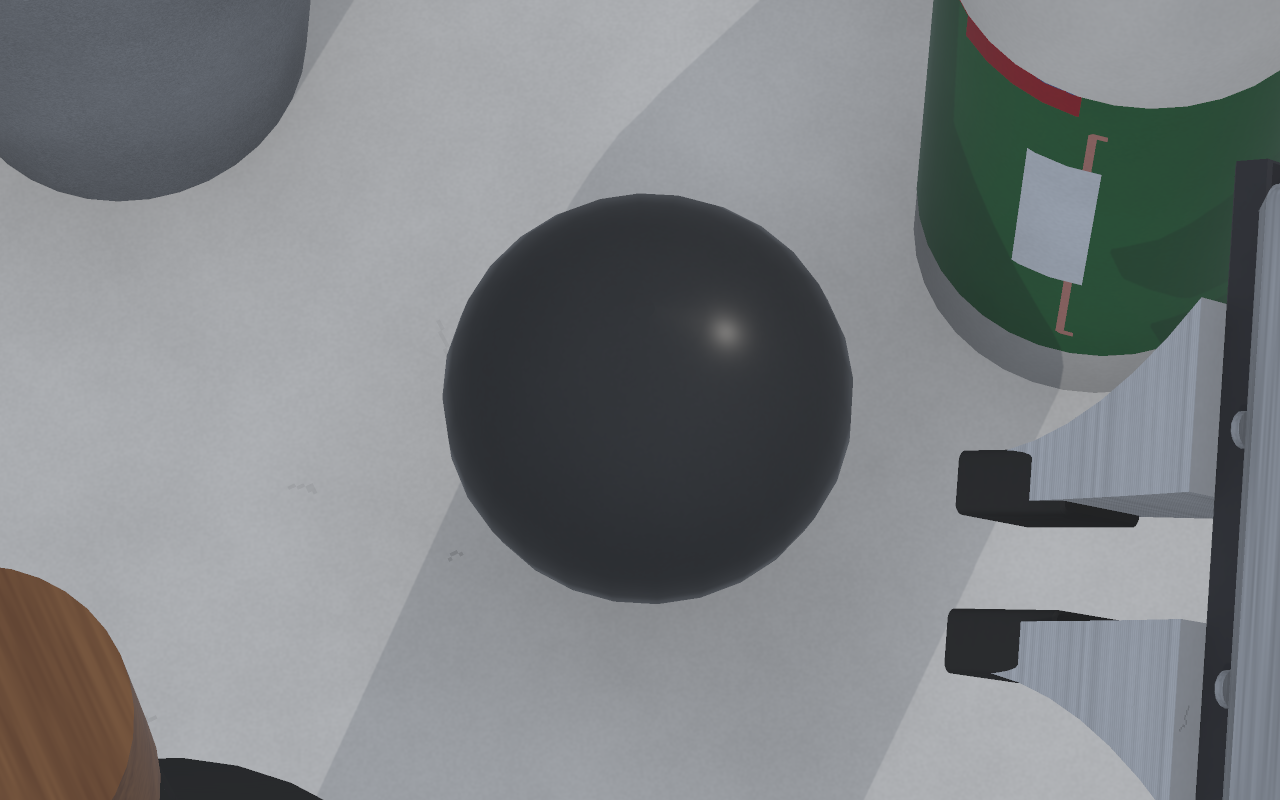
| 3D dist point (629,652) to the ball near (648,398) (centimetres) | 6.6 |
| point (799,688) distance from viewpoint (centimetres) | 65.7 |
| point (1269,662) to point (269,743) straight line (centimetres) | 20.8 |
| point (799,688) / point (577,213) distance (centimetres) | 8.9 |
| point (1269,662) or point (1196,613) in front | point (1269,662) |
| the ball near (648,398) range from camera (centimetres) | 60.9 |
